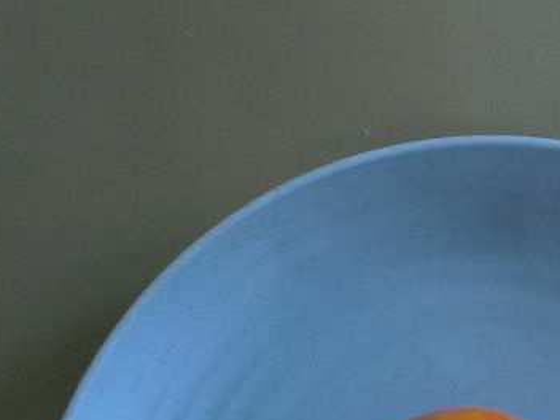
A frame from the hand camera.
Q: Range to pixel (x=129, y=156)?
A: 238 mm
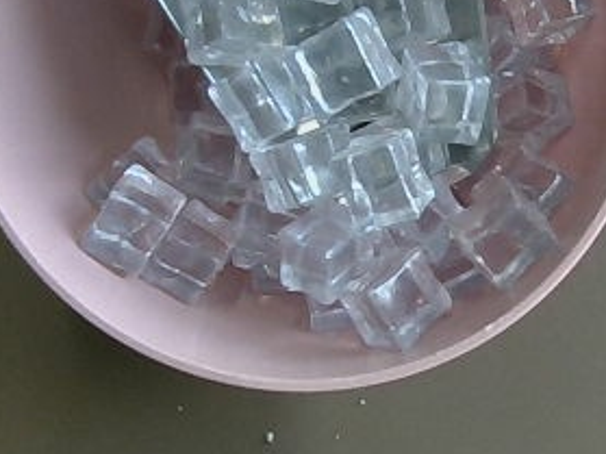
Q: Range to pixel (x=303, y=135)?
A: 296 mm
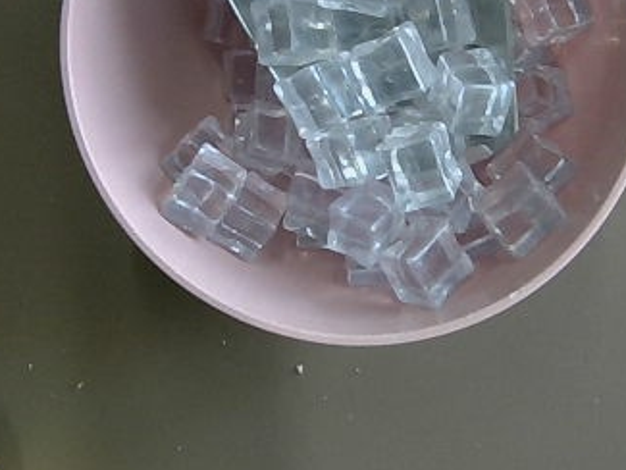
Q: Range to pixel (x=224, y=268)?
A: 331 mm
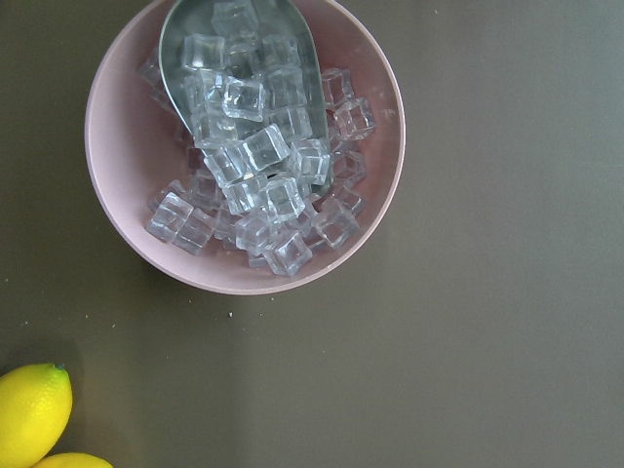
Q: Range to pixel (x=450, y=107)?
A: 380 mm
